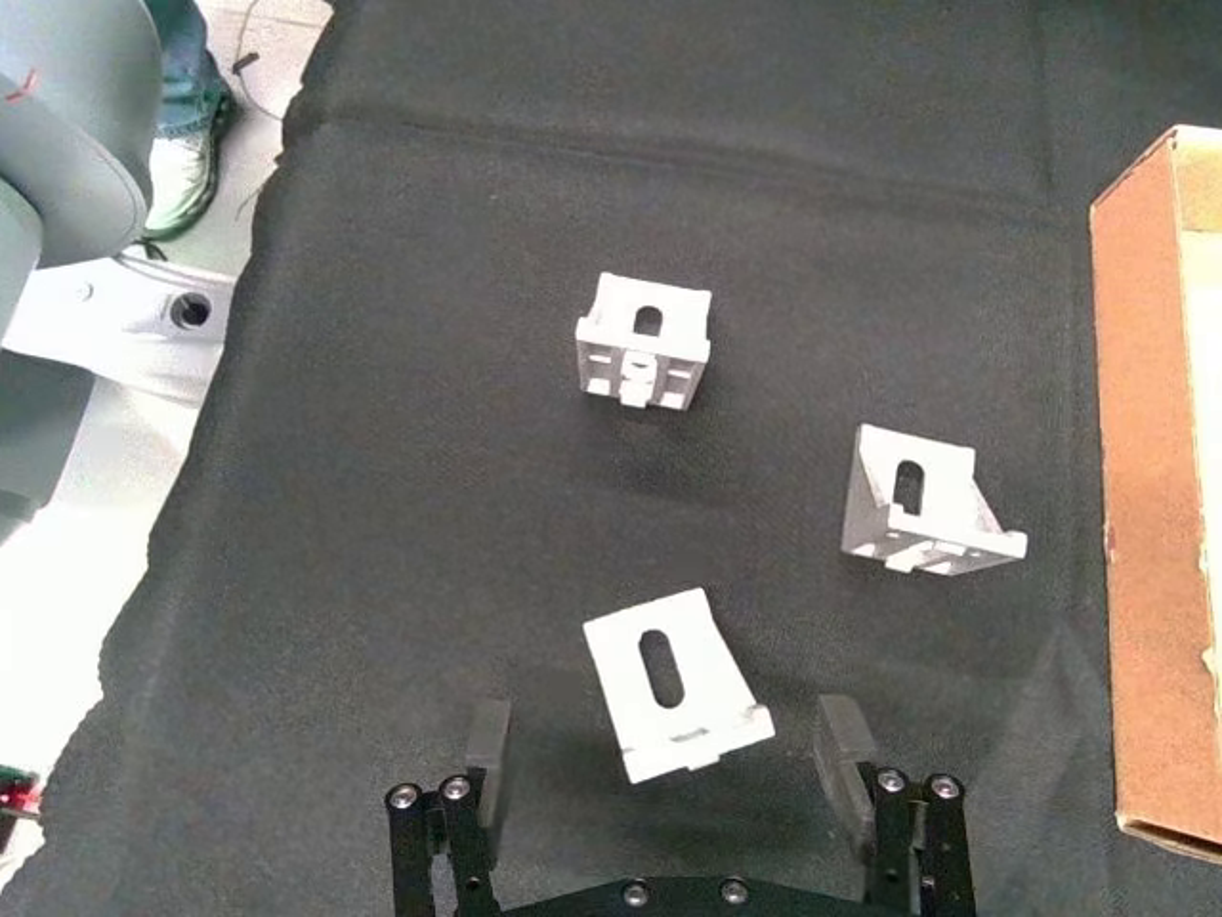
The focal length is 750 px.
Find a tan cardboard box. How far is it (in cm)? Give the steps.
Pixel: (1156, 224)
Edge pixels: (1156, 144), (1156, 841)
Apparent size = 841 − 144 = 697 px
Actual size ≈ 19.9 cm
Distance from the camera = focal length × actual size ÷ apparent size = 750 × 19.9 ÷ 697 = 21.4 cm
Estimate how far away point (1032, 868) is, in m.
0.20
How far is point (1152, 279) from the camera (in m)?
0.22
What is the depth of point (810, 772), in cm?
20.7
